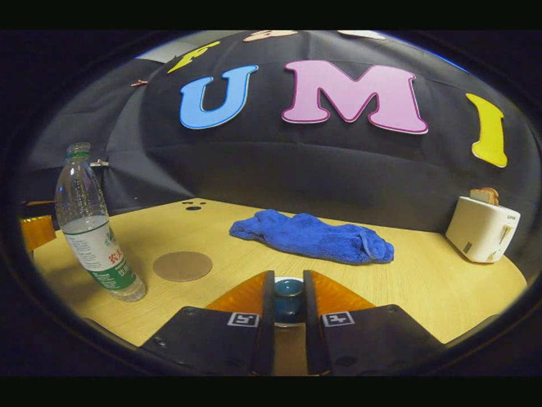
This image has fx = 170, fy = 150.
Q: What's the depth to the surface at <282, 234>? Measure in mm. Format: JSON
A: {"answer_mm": 312}
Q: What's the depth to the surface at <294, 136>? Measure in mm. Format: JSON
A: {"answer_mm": 407}
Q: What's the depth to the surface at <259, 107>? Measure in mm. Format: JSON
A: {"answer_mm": 404}
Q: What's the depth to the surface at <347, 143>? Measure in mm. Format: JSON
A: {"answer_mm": 361}
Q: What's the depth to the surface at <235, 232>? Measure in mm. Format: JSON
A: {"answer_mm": 334}
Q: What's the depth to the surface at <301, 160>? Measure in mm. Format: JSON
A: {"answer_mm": 429}
